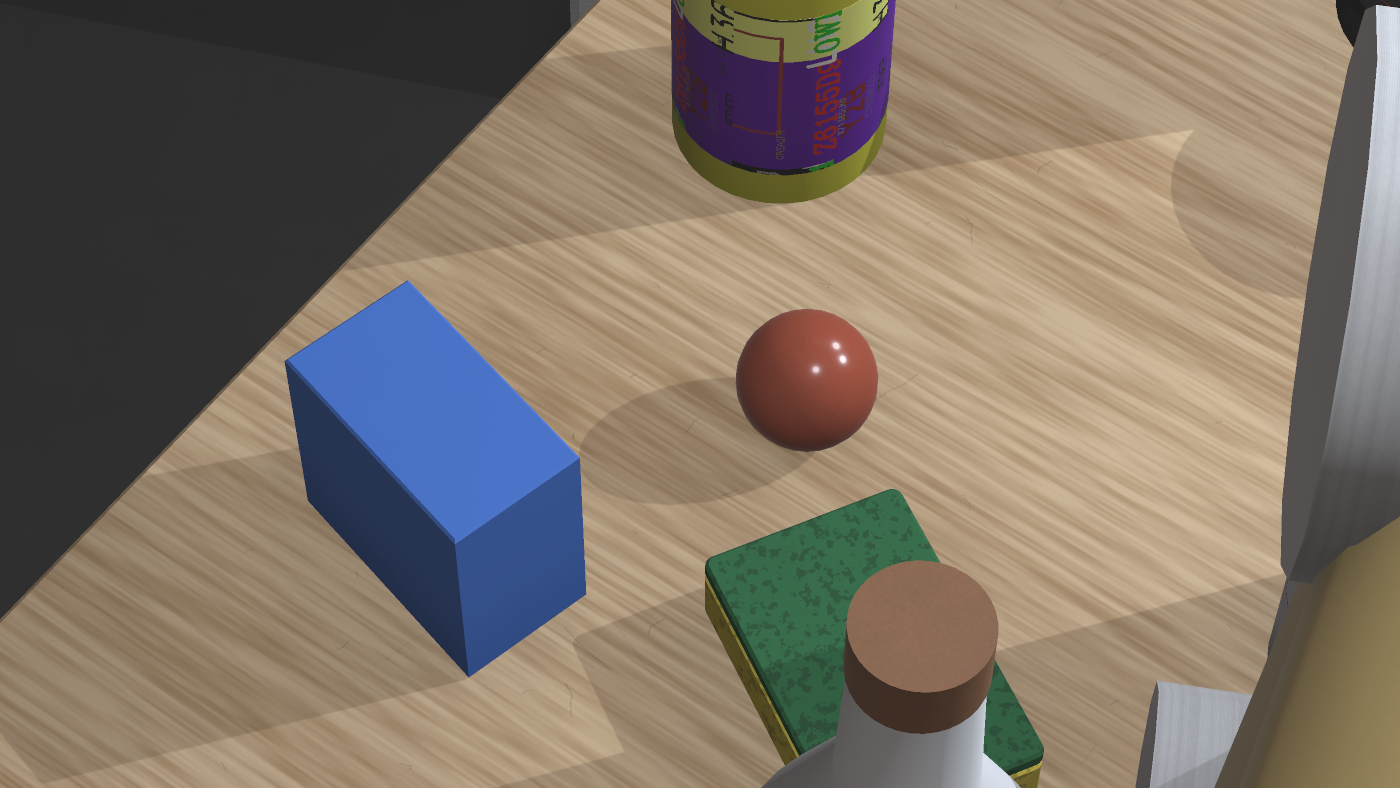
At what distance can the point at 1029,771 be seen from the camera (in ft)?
3.293

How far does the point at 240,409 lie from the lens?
3.588 ft

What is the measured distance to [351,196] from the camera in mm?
2140

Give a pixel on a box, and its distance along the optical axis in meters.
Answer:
(439, 476), 0.990 meters

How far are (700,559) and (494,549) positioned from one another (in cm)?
8.9

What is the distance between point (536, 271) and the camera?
44.20 inches

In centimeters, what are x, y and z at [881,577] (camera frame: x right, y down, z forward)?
(3.6, 3.6, 71.2)

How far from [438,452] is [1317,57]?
35.0 centimetres

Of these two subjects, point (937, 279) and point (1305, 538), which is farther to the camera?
point (937, 279)

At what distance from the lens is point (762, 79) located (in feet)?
3.563

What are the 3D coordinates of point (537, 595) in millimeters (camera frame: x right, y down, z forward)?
(-47, 58, 1035)

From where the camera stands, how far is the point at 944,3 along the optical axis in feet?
3.882

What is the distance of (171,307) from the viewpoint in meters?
2.095

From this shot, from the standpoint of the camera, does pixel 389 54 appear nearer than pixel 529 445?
No

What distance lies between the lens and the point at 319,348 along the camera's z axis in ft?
3.325

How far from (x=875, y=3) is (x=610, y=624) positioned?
0.203 m

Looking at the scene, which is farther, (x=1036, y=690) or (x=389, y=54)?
(x=389, y=54)
